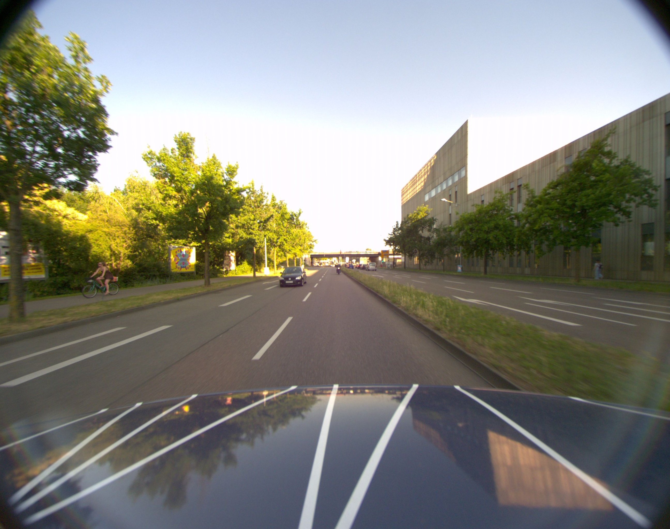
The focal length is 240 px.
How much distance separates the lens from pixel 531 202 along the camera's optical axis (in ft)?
61.4

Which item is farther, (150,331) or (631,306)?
(631,306)

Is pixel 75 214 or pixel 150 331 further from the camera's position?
pixel 75 214

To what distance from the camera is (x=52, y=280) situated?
1393cm

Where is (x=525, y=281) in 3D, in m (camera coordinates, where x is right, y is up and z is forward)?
(15.74, -1.17, 19.57)

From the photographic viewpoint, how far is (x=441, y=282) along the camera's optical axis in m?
18.4

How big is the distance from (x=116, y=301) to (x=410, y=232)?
43.7 meters

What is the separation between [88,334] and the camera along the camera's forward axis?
625 centimetres

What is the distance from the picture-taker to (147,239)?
19087 millimetres

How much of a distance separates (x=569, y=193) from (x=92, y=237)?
31639 millimetres

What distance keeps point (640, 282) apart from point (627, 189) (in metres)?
6.89

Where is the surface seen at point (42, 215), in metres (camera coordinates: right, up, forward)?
(-17.09, 3.01, 13.68)

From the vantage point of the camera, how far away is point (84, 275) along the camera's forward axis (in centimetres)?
1723

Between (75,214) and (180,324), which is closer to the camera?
(180,324)

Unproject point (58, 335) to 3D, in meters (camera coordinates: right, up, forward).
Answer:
(-7.27, -1.80, 6.14)

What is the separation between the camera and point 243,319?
24.4 feet

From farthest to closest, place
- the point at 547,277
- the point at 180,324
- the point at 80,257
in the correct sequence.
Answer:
the point at 547,277, the point at 80,257, the point at 180,324

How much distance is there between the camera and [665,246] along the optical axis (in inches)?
676

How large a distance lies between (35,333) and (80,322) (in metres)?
1.03

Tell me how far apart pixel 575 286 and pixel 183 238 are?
999 inches

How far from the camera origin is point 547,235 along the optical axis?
1794 cm

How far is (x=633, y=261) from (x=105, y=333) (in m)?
32.6

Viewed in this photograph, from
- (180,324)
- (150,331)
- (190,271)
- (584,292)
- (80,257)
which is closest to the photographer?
(150,331)
